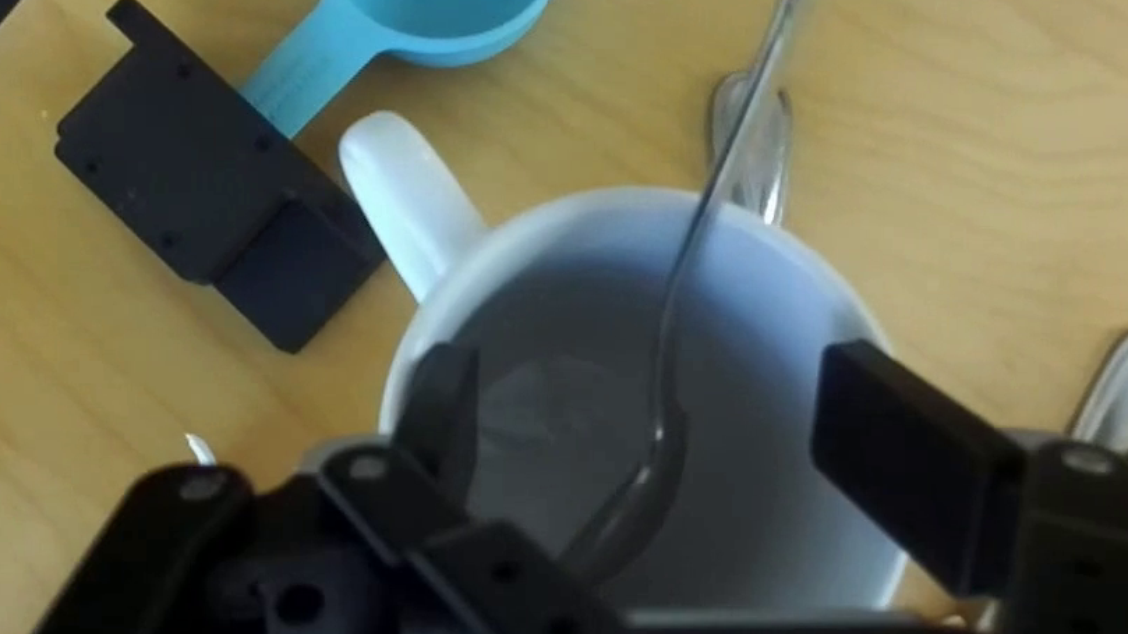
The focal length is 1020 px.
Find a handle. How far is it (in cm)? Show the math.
Position in the image: (331, 42)
Opposite edges: (285, 39), (339, 89)
Apparent span = √((339 - 285)² + (89 - 39)²) = 74 px
Physical span ≈ 2.2 cm
Depth = focal length · physical span / apparent span = 1020 · 2.2 / 74 = 30.3 cm
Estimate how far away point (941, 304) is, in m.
0.310
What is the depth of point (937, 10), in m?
0.337
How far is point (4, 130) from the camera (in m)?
0.318
